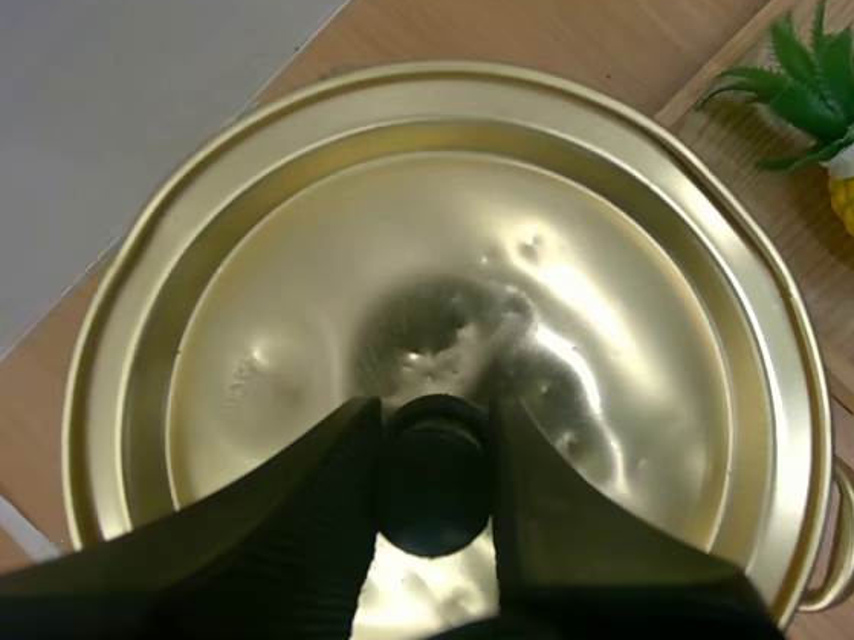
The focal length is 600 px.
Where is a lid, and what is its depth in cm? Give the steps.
Location: (477, 234)
Endpoints: (103, 285), (817, 361)
Apparent span = √((817 - 103)² + (361 - 285)²) = 718 px
Real span ≈ 15.8 cm
Distance = focal length · real span / apparent span = 600 · 15.8 / 718 = 13.2 cm
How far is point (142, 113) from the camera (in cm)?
28.8
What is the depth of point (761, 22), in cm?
25.6
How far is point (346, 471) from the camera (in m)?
0.10
